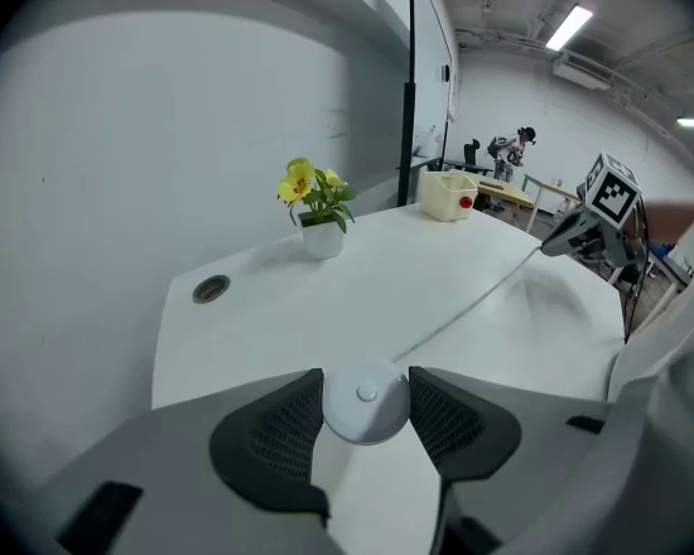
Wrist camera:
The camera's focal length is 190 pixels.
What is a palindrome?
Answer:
A palindrome is a word or phrase that reads the same forwards and backwards.
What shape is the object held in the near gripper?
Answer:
Round, like a disc
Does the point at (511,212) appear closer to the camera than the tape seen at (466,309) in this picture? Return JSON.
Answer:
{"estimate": false}
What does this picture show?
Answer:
Above a white table with a potted yellow flower and a cream container, a gripper holds a round white object while a second gripper pulls a thin strip out from it.
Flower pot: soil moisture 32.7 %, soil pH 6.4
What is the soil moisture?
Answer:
32.7 %
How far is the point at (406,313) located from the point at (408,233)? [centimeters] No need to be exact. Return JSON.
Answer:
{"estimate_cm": 22}
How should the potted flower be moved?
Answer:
Hold the pot, not the petals
